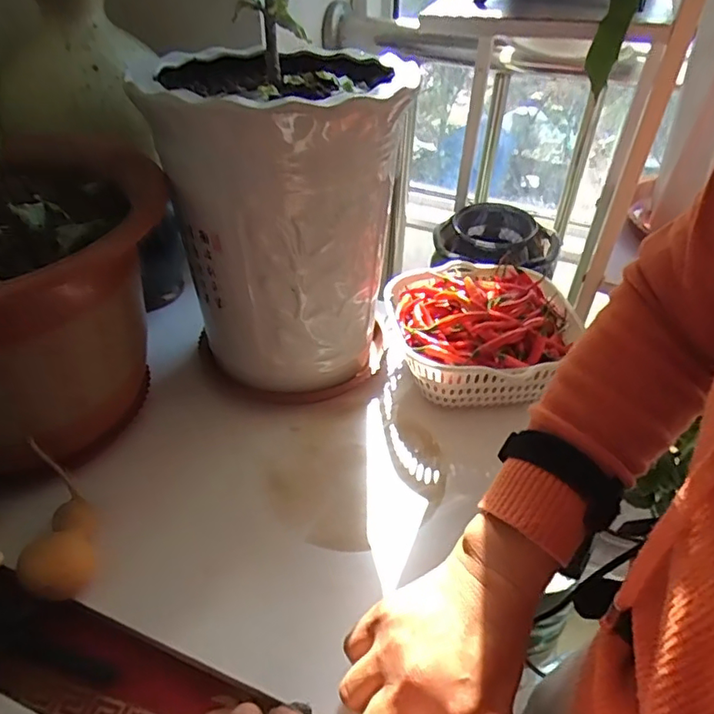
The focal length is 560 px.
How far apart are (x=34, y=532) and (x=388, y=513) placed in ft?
0.949

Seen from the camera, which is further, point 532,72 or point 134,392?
point 532,72

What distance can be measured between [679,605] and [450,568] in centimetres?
15.8

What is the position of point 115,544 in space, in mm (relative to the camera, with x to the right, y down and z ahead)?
(-186, 144, 433)

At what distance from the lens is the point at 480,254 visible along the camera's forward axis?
67.0 centimetres

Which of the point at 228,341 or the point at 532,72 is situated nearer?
the point at 228,341

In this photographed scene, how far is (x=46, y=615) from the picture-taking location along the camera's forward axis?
0.395 m

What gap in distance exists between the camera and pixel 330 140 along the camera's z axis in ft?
1.335

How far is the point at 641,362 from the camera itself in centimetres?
34.7

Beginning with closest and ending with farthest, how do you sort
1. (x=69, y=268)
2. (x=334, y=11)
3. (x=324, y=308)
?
(x=69, y=268), (x=324, y=308), (x=334, y=11)

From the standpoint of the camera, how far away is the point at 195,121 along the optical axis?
1.266 feet

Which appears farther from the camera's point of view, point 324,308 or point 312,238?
point 324,308

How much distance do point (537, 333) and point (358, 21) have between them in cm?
52.9

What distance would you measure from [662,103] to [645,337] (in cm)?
22.0

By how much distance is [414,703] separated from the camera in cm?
31.2

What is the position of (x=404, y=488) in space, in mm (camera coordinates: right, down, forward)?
(42, 116, 498)

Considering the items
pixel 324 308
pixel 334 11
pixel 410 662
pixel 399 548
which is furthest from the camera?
pixel 334 11

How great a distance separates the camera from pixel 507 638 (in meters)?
0.325

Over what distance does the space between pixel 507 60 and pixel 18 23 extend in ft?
1.918

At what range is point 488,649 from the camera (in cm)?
32.0

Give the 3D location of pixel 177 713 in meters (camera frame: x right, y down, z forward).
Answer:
(-0.120, 0.239, 0.377)

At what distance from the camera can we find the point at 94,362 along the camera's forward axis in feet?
1.470

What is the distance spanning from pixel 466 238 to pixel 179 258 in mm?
352
